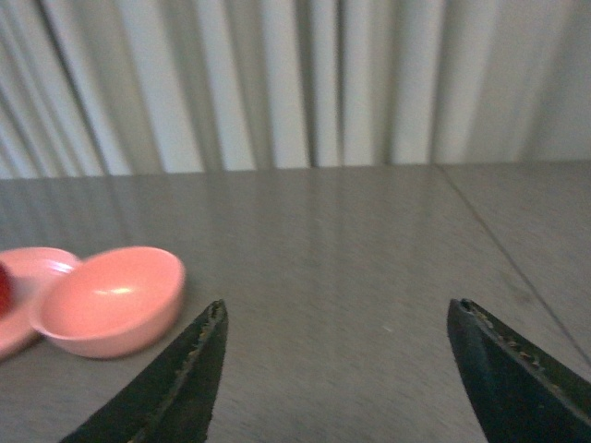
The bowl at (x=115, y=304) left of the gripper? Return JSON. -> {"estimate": true}
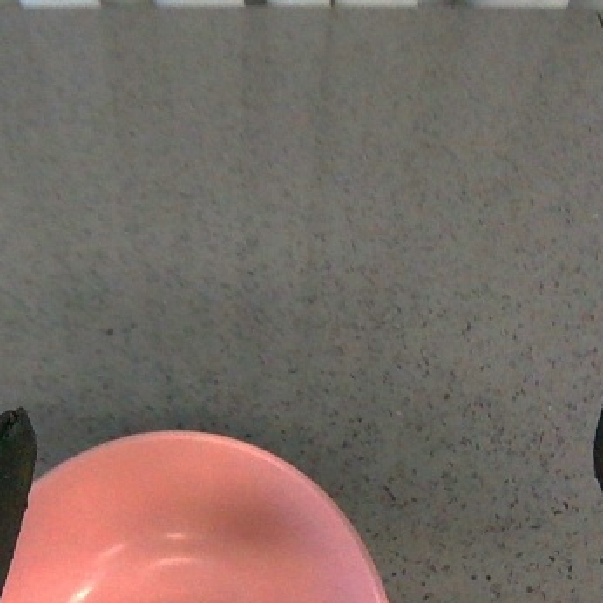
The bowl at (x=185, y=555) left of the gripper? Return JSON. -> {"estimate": true}
